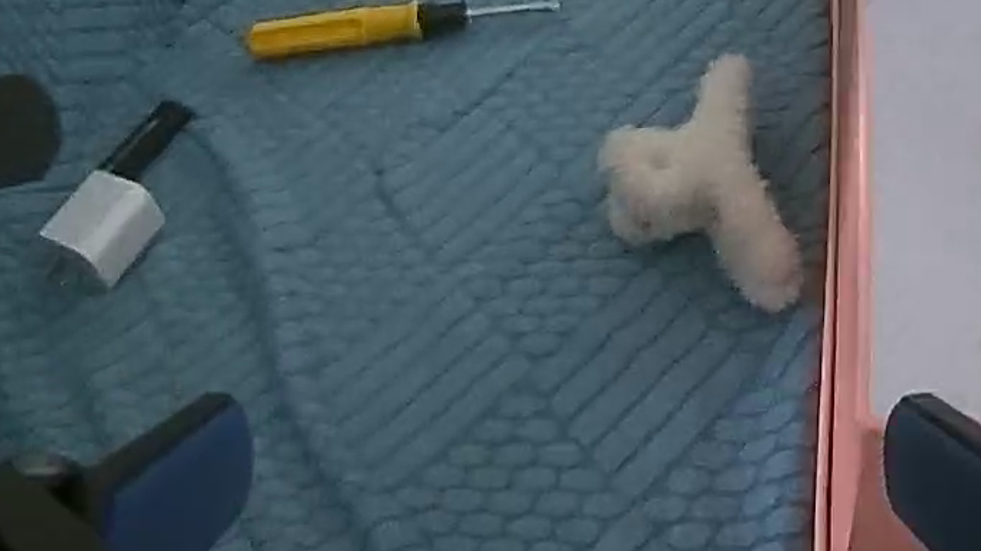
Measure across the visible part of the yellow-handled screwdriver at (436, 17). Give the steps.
Physical size ≈ 16.0 cm
Opposite edges: (247, 43), (554, 1)
Size in pixels = √((554 − 247)² + (43 − 1)²) = 310 px
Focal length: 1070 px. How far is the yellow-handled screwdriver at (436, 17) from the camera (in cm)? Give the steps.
Distance from the camera = focal length × physical size ÷ size in pixels = 1070 × 16.0 ÷ 310 = 55.2 cm
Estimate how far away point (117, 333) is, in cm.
41.2
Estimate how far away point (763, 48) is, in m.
0.477
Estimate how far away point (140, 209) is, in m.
0.440
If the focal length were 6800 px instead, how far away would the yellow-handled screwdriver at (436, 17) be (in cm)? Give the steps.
Distance from the camera = focal length × physical size ÷ size in pixels = 6800 × 16.0 ÷ 310 = 351.0 cm
